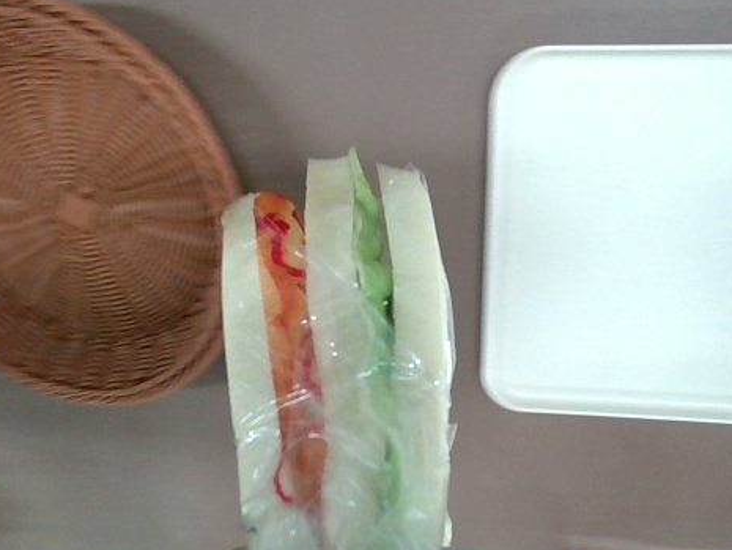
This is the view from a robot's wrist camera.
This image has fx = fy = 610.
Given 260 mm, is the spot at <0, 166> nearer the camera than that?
No
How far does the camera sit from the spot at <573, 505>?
19.8 in
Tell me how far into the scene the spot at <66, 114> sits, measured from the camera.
18.0 in
